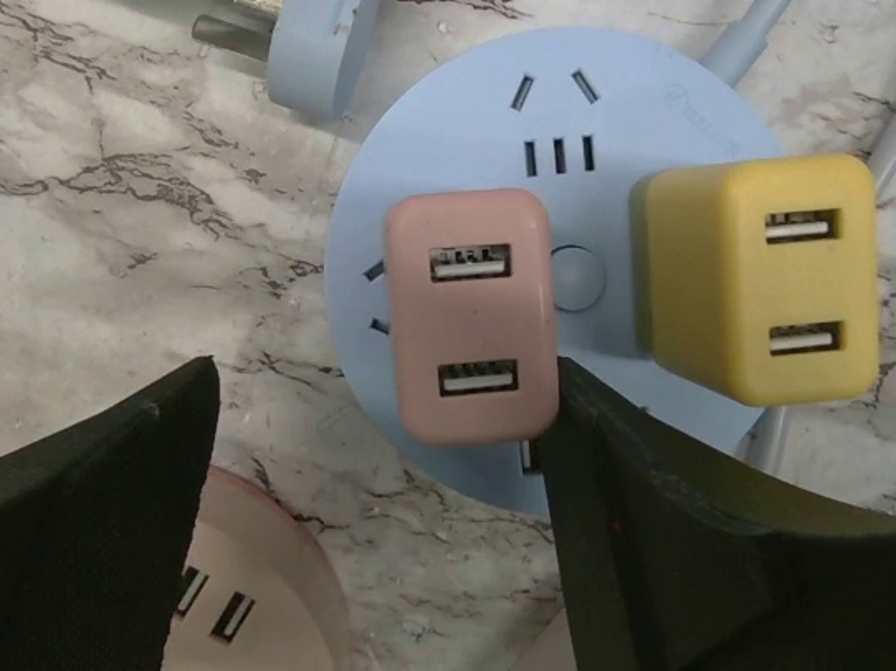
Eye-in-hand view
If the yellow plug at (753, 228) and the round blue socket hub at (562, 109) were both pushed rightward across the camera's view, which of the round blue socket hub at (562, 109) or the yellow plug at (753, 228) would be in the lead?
the yellow plug
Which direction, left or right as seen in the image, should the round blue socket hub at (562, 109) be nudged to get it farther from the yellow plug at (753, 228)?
left
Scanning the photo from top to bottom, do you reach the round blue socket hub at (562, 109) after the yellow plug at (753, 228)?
no
